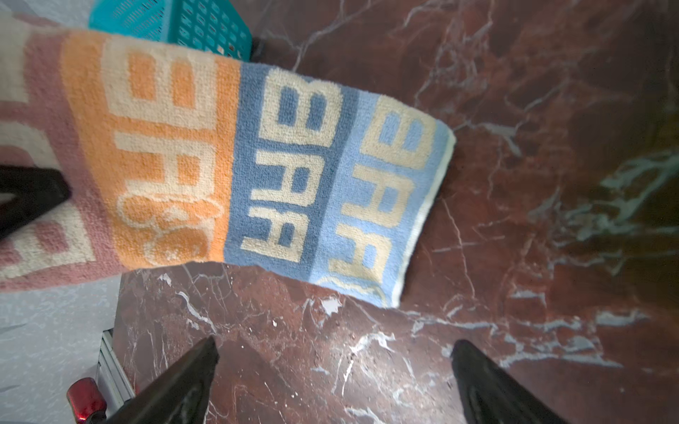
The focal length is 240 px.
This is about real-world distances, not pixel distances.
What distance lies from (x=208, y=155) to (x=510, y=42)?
0.643ft

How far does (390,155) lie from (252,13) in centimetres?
30.4

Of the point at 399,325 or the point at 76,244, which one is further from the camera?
the point at 399,325

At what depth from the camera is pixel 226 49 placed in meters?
0.269

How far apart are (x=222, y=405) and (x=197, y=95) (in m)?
0.341

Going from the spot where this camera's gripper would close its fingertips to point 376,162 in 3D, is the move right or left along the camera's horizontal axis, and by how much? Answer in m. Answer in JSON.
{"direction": "right", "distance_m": 0.029}

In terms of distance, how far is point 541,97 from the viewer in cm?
14.2

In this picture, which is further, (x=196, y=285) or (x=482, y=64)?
(x=196, y=285)

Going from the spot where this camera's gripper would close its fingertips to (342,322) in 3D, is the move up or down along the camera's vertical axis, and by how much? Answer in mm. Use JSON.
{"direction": "down", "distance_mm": 38}

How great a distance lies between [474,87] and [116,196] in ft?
0.733

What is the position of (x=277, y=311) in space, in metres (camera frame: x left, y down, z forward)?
(0.057, 0.098, 0.254)

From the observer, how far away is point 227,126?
0.124m

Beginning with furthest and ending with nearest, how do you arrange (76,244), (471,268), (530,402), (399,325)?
(399,325) > (471,268) > (76,244) > (530,402)

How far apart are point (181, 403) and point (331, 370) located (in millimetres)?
163

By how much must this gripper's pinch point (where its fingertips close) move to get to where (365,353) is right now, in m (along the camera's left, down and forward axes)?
(-0.029, 0.056, 0.100)

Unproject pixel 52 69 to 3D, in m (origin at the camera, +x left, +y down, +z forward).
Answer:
(0.108, -0.052, 0.092)

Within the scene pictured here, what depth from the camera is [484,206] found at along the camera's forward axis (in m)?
0.155

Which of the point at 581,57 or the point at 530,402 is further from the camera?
the point at 581,57

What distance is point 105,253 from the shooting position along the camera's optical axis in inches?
5.23

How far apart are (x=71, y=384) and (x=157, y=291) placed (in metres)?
0.412

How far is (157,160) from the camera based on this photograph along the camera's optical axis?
119 millimetres

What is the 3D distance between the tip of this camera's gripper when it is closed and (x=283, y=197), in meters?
0.087

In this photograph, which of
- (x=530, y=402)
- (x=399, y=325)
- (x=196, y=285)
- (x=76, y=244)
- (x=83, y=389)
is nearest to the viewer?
(x=530, y=402)

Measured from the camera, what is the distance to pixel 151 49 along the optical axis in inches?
4.03

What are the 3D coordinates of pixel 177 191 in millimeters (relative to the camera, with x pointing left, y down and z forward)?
(85, -11, 132)

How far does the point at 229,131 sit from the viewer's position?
12.5 centimetres

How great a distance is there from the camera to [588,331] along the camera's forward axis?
0.126 m
